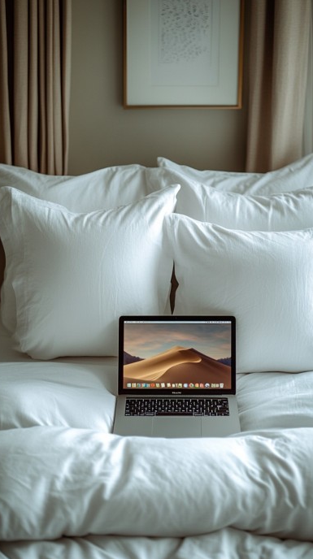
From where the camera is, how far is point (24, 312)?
2.02 m

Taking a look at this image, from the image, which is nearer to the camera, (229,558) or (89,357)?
(229,558)

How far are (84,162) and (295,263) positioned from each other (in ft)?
3.62

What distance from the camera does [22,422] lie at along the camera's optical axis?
63.3 inches

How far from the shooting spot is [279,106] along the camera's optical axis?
8.05 ft

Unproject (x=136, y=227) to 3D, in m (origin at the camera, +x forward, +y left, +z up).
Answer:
(2.02, 0.06, 0.16)

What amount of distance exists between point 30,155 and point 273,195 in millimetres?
944

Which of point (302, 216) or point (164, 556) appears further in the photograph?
point (302, 216)

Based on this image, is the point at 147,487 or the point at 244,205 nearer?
the point at 147,487

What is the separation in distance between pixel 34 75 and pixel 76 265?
34.9 inches

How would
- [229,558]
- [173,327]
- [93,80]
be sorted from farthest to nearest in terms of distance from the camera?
[93,80] → [173,327] → [229,558]

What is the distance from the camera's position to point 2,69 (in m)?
2.42

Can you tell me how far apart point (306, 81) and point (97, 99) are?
82cm

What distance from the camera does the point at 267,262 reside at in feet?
6.29

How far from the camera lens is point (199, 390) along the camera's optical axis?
6.09ft

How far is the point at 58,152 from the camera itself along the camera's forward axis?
2.51m

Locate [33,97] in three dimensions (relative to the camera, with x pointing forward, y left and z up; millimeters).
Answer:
(2453, 457, 680)

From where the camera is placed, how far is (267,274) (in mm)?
1909

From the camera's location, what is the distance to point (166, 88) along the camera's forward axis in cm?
255

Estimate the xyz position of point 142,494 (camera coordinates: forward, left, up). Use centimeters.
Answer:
(123, 3, -41)

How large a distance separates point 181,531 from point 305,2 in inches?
77.8

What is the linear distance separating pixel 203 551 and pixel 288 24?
75.7 inches

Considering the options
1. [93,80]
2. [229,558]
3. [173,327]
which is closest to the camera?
[229,558]
